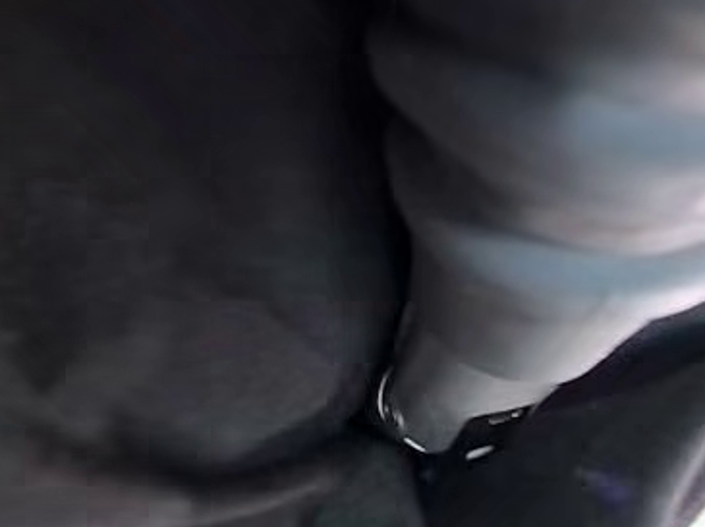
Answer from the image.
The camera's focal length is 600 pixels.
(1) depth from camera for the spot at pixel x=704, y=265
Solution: 66 mm.
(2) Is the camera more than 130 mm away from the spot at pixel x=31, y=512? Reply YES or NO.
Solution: NO.
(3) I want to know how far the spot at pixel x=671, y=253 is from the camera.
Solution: 66 mm.
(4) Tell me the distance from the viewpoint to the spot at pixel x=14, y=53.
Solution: 70 mm.
